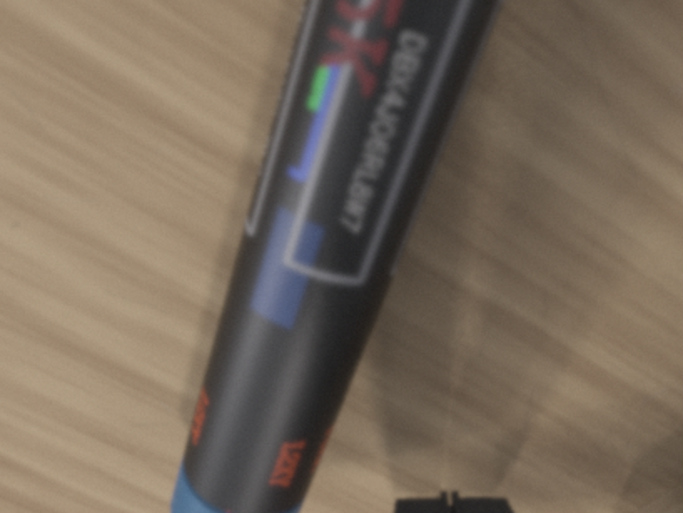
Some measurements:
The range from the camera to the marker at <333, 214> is 2.5in.
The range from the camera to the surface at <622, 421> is 3.9in.
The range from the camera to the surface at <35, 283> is 3.6in.
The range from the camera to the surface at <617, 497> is 4.2in.
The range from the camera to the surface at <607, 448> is 4.0in.
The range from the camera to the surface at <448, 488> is 4.2in.
